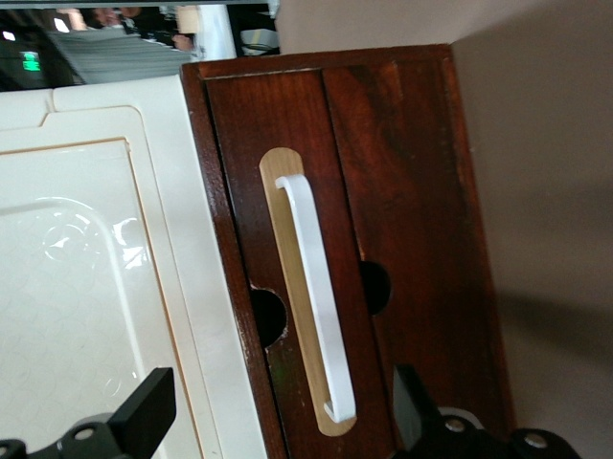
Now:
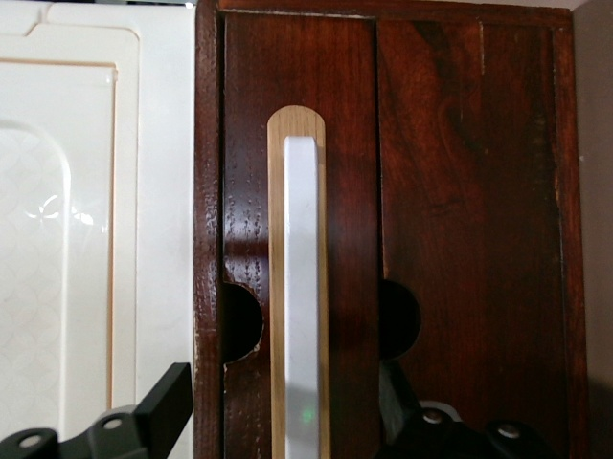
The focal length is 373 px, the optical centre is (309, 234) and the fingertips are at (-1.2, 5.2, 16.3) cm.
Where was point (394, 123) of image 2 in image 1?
[348, 148]
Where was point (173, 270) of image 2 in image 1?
[212, 290]
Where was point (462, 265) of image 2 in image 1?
[410, 239]
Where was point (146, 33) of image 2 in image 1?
[145, 107]
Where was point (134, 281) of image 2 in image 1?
[184, 306]
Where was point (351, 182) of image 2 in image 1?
[327, 196]
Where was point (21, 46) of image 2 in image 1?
[38, 135]
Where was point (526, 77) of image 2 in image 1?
[429, 98]
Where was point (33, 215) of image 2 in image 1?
[86, 275]
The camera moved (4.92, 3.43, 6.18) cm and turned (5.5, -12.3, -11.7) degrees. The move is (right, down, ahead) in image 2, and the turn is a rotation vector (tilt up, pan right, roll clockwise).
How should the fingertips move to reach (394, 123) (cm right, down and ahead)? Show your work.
In image 1: (348, 148)
Lens distortion: small
With the camera's turn undone = (348, 148) rotated by (-5.5, 12.3, 11.7) degrees = (444, 200)
Parallax in y = 200 - 123 = 77 px
Pixels from centre = 200 - 234 = -34 px
Depth = (focal length · move down - pixels from centre · move ahead) / parallax = (373 · 3.43 - (-34) · 6.18) / 77 = (1279.39 - (-210.12)) / 77 = 1489.51 / 77 = 19.3 cm
Right of the camera = (x - centre x) · depth / focal length = (394 - 309) · 19.3 / 373 = 4.4 cm
Down from the camera = (y - centre y) · depth / focal length = (123 - 234) · 19.3 / 373 = -5.7 cm
Offset = (right, down, depth) - fingertips = (4.4, -5.7, 19.3) - (-1.2, 5.2, 16.3) = (5.6, -10.9, 3.0) cm
Is that point where the fingertips would close? no
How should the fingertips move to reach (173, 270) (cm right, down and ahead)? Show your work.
In image 1: (212, 290)
Lens distortion: small
With the camera's turn undone = (212, 290) rotated by (-5.5, 12.3, 11.7) degrees = (280, 312)
Parallax in x = 280 - 173 = 107 px
Pixels from centre = 280 - 309 = -29 px
Depth = (focal length · move right - pixels from centre · move ahead) / parallax = (373 · 4.92 - (-29) · 6.18) / 107 = (1835.16 - (-179.22)) / 107 = 2014.38 / 107 = 18.8 cm
Right of the camera = (x - centre x) · depth / focal length = (173 - 309) · 18.8 / 373 = -6.9 cm
Down from the camera = (y - centre y) · depth / focal length = (270 - 234) · 18.8 / 373 = 1.8 cm
Offset = (right, down, depth) - fingertips = (-6.9, 1.8, 18.8) - (-1.2, 5.2, 16.3) = (-5.7, -3.4, 2.5) cm
Is that point where the fingertips would close? no
